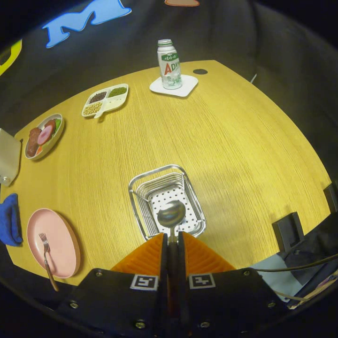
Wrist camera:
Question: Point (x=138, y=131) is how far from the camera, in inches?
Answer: It's about 14.7 inches away.

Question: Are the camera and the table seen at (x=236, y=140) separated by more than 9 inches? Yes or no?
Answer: yes

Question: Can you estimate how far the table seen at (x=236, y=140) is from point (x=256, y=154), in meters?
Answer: Roughly 0.058 meters.

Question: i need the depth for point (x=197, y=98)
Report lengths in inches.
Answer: 16.3 inches.

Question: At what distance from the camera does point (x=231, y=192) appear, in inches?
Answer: It's about 10.5 inches away.

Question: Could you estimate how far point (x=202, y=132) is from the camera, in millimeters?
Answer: Its depth is about 347 millimeters.

